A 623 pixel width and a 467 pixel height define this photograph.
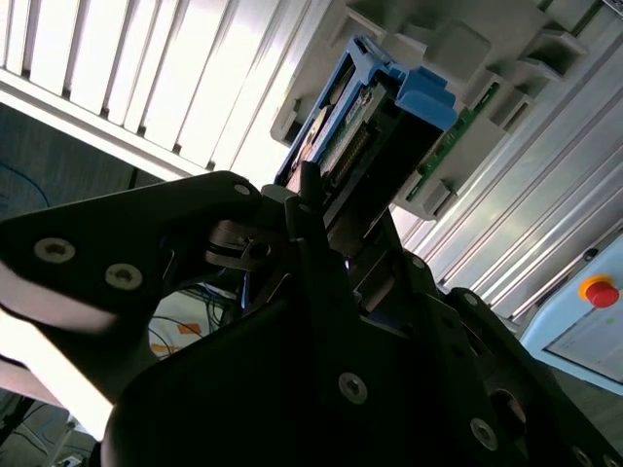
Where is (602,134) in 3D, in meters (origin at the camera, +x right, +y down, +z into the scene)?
(0.295, -0.098, 0.386)

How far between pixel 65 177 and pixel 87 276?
1517 mm

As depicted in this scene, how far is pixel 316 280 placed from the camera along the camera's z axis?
0.089 metres

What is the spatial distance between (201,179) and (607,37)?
0.410m

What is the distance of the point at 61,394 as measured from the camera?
2.74 inches

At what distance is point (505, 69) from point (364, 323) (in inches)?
13.95

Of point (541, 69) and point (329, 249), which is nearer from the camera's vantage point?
point (329, 249)

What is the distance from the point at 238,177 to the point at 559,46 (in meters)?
0.336

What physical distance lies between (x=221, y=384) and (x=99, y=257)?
3.3 cm

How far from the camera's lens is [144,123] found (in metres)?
0.403

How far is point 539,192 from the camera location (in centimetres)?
42.0

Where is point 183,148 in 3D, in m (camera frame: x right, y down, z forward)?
(-0.137, -0.089, 0.413)

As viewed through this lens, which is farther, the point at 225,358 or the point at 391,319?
the point at 391,319

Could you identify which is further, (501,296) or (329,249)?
(501,296)

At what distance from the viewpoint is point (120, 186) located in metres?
1.340

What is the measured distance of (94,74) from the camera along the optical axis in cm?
37.6

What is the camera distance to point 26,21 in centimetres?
35.4

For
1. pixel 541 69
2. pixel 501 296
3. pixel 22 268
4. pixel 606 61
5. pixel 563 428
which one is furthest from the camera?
pixel 501 296

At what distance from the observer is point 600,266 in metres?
0.422

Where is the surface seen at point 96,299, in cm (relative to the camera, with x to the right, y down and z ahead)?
(-3.6, 1.1, 6.5)

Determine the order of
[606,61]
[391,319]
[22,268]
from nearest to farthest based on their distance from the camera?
[22,268] → [391,319] → [606,61]

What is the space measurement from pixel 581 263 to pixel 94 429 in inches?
20.76

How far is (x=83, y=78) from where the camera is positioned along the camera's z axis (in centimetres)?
37.9
